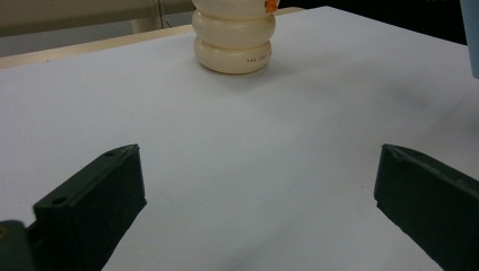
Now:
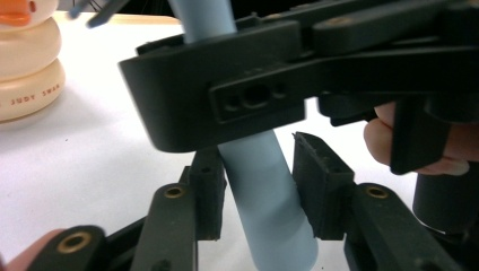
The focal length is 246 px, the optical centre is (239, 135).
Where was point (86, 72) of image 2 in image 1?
hidden
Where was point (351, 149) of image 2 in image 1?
out of view
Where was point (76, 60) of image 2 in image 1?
hidden
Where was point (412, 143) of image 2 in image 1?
out of view
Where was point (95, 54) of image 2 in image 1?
hidden
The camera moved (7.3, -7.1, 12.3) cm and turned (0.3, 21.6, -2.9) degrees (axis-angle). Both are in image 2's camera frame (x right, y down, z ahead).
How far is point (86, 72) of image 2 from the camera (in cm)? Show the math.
Match in image 1: hidden, so can't triangulate
Estimated depth ≈ 25.7 cm
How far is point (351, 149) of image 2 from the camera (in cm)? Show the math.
Match in image 1: out of view, so can't triangulate
Estimated depth ≈ 31.3 cm
